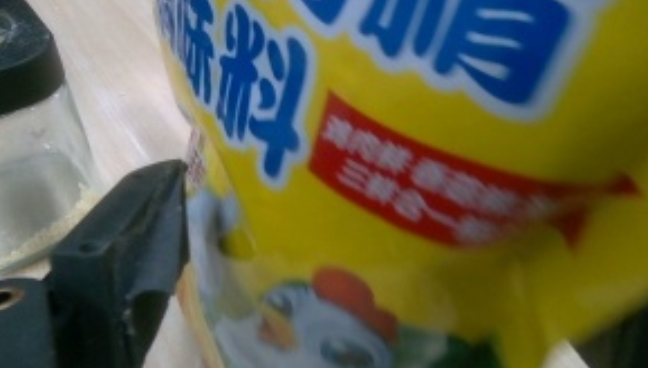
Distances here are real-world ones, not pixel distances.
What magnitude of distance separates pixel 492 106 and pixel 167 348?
5.85 inches

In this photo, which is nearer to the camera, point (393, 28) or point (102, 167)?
point (393, 28)

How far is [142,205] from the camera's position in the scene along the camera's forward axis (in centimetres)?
7.8

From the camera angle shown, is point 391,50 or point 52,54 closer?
point 391,50

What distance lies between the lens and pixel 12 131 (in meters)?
0.150

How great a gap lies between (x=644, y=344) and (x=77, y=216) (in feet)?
0.607

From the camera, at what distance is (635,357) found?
0.240 feet

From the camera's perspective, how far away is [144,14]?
349mm

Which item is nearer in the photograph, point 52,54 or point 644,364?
point 644,364

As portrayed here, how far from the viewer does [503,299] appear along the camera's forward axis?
59mm

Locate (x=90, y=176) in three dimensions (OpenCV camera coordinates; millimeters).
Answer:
(-92, -3, 186)

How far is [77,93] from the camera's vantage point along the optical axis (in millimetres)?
276

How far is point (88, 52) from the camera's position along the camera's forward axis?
1.015ft

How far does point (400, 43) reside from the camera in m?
0.056

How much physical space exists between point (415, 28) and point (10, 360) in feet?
0.192

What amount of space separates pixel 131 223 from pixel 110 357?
19 mm

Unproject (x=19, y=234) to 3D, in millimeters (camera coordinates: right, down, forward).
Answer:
(-115, 19, 178)

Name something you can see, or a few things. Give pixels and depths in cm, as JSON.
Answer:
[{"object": "pouch", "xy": [454, 133], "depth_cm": 5.7}]
